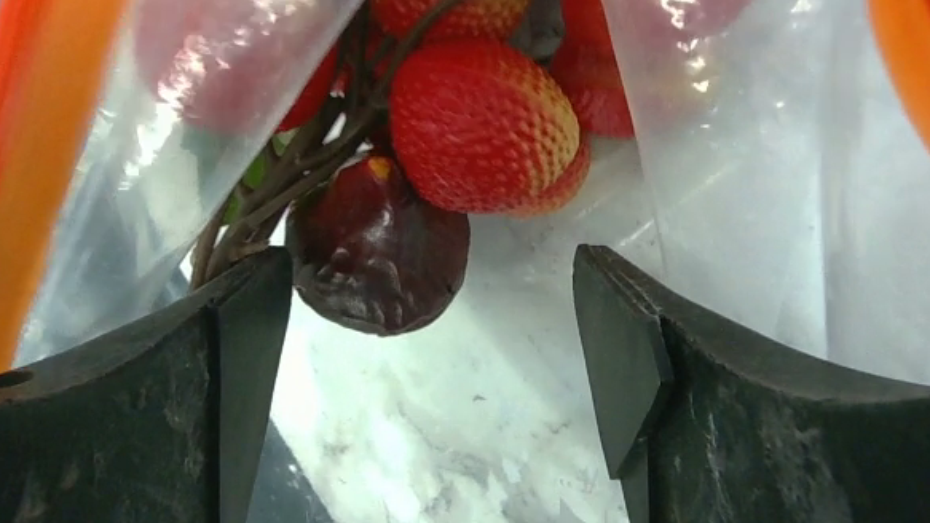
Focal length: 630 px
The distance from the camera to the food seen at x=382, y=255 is 140 mm.
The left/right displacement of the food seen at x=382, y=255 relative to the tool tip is 11 mm to the left.
